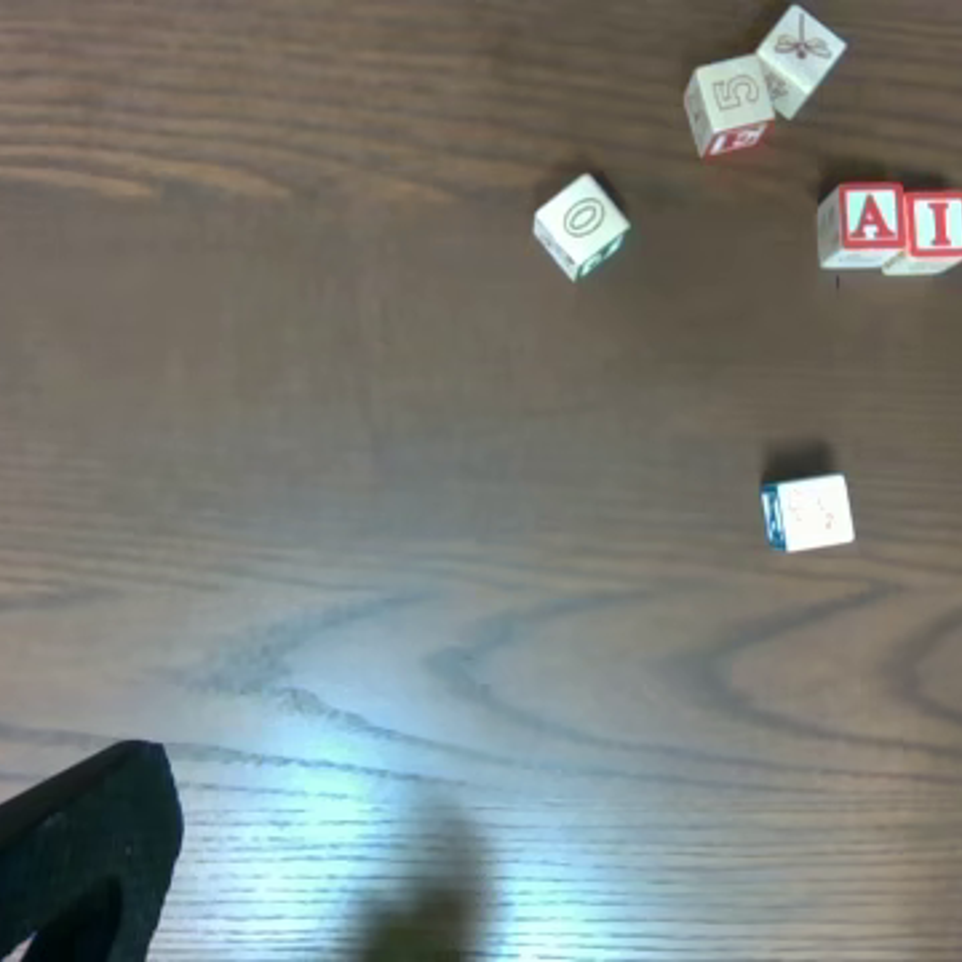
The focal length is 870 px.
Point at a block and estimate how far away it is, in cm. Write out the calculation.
Pixel: (581, 225)
Opposite edges: (555, 195), (605, 258)
Span in pixels = √((605 − 555)² + (258 − 195)²) = 80 px
Physical span ≈ 3.5 cm
Depth = focal length × physical span ÷ span in pixels = 870 × 3.5 ÷ 80 = 38.1 cm
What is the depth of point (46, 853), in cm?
7.3
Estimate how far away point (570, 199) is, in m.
0.38
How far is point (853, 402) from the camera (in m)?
0.41
